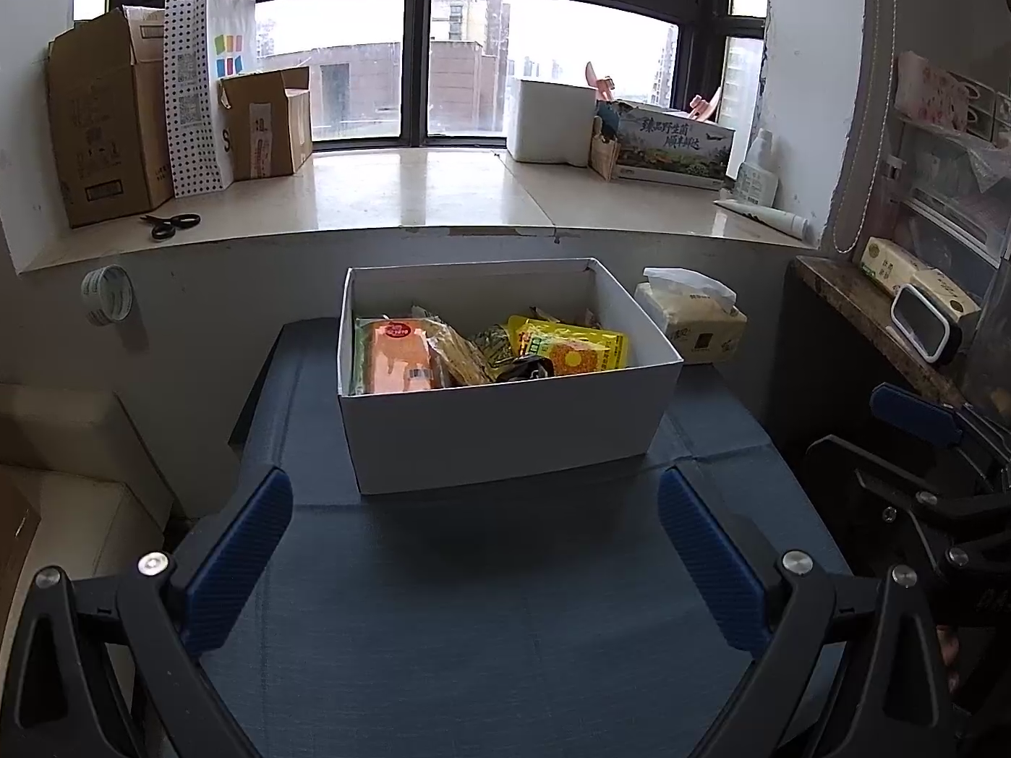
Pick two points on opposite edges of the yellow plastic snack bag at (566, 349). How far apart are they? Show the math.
Physical span ≈ 12.3 cm
Edges: (508, 340), (626, 360)
Apparent span = √((626 - 508)² + (360 - 340)²) = 120 px
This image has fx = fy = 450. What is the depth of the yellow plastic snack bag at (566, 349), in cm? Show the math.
Depth = focal length · physical span / apparent span = 450 · 12.3 / 120 = 46.1 cm
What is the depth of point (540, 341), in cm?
44.9
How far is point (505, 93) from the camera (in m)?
0.982
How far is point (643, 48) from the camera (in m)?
0.931
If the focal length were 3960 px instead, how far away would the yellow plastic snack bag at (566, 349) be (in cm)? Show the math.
Depth = focal length · physical span / apparent span = 3960 · 12.3 / 120 = 405.9 cm
